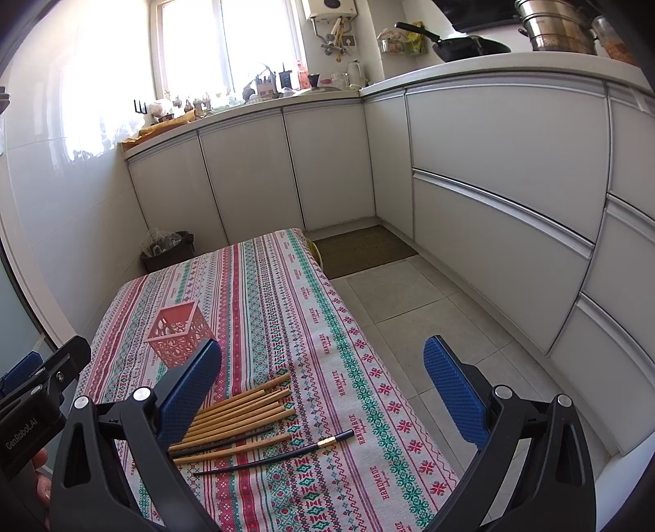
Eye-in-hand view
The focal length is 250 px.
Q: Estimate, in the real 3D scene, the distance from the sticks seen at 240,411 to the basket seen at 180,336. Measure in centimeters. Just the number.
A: 12.2
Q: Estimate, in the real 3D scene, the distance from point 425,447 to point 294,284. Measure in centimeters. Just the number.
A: 38.6
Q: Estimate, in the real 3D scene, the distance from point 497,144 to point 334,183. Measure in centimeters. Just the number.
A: 86.8
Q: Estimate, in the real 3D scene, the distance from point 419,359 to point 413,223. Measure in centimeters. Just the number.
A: 59.0
